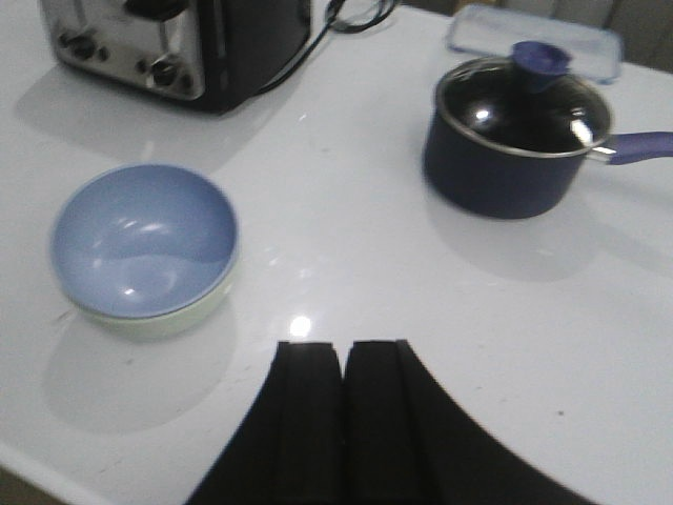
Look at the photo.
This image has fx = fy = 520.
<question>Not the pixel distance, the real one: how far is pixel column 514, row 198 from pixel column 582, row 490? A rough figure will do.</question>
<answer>approx. 26 cm</answer>
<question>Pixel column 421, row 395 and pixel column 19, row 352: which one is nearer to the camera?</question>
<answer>pixel column 421, row 395</answer>
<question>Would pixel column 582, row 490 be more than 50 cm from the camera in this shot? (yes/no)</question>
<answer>no</answer>
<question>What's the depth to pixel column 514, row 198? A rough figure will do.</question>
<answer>approx. 51 cm</answer>
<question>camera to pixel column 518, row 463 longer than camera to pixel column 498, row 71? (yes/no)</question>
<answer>no</answer>
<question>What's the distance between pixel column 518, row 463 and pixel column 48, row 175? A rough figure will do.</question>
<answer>approx. 56 cm</answer>
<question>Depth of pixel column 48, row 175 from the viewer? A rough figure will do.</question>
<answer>approx. 53 cm</answer>
